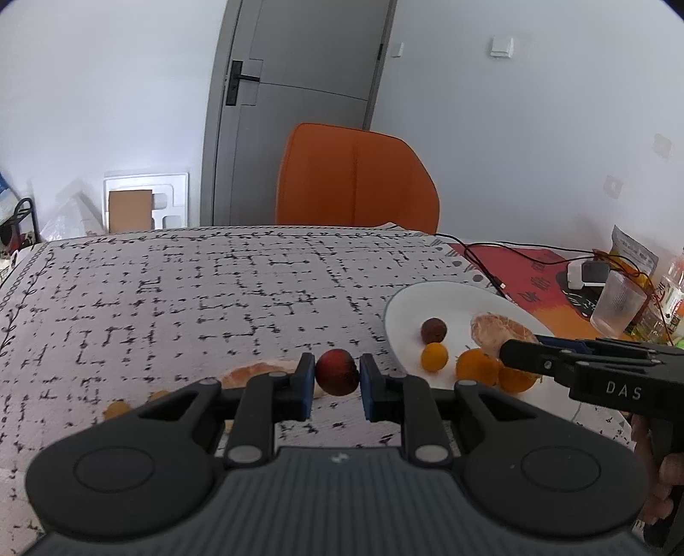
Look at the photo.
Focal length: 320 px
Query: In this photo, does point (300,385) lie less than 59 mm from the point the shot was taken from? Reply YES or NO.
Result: NO
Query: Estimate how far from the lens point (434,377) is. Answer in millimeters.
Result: Point (434,377) sits 249 mm from the camera.
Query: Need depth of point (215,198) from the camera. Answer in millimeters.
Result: Seen from the camera, point (215,198) lies at a depth of 1489 mm.
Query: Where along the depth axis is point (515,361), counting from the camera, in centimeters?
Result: Point (515,361) is at a depth of 16.8 cm.
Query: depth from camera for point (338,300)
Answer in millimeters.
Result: In camera coordinates, point (338,300) has a depth of 328 mm.
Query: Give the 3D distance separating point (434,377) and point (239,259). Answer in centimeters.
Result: The 3D distance between point (434,377) and point (239,259) comes to 25.0 cm.
